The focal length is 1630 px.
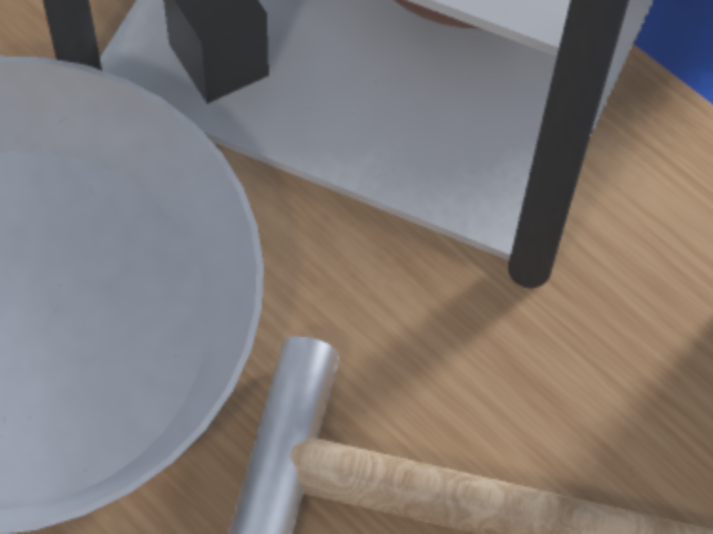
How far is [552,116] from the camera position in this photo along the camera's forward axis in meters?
0.658

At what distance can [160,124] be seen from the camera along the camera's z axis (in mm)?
772

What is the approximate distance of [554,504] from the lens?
699 millimetres

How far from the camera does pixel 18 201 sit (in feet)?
2.585

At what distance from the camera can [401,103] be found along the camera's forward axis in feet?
2.688

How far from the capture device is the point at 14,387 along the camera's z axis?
741 mm
